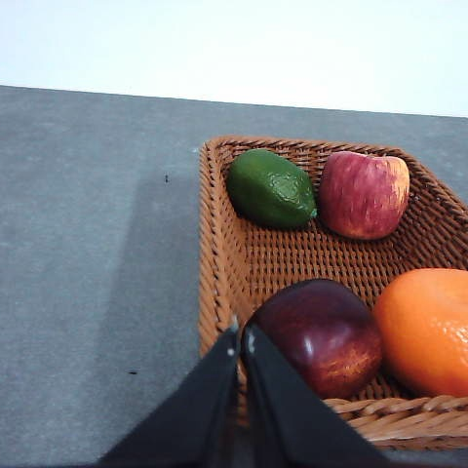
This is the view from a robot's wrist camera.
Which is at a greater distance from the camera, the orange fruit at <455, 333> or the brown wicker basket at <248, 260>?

Looks like the brown wicker basket.

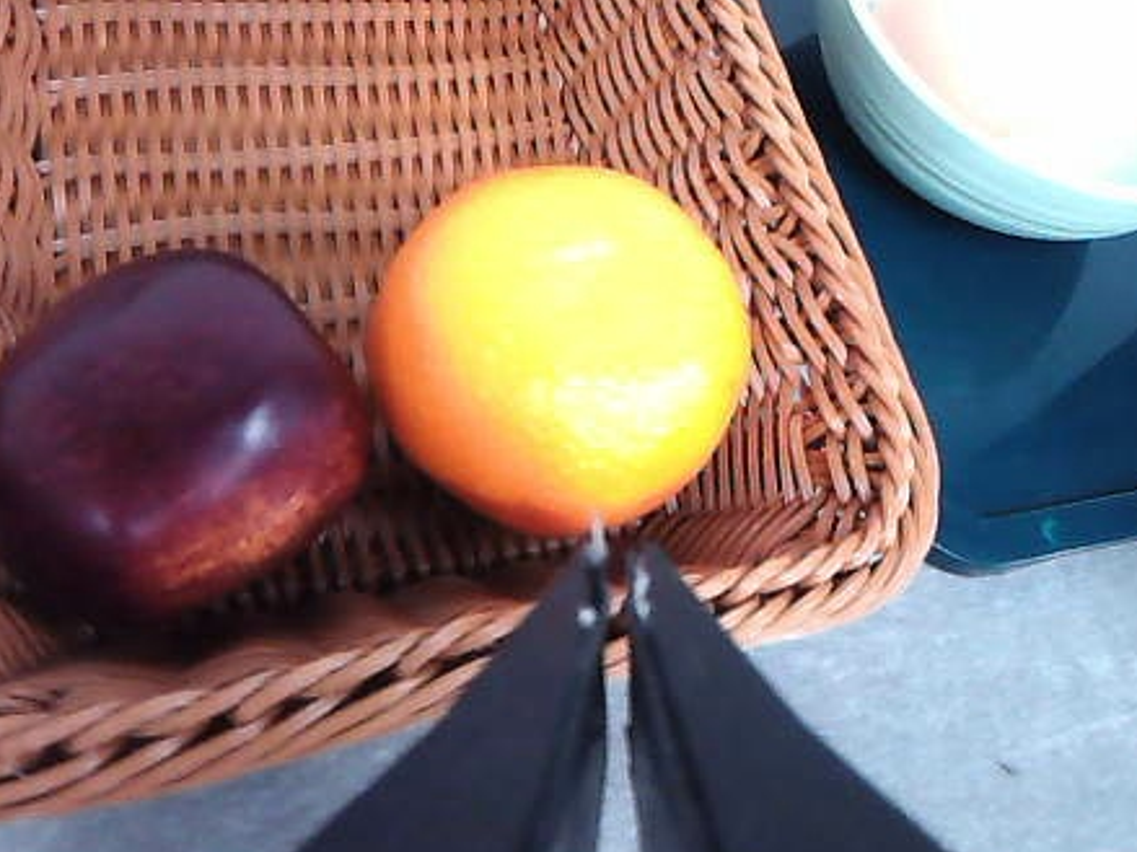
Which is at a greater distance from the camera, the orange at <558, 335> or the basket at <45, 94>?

Looks like the basket.

